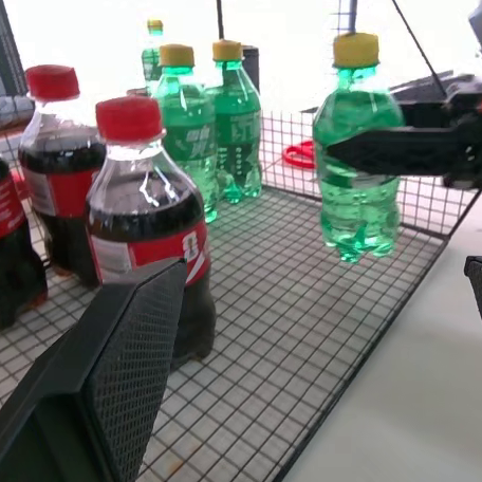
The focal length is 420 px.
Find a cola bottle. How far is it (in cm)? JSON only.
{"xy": [61, 153], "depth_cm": 26.6}
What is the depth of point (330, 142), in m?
0.28
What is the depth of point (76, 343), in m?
0.06
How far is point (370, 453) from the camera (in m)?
0.21
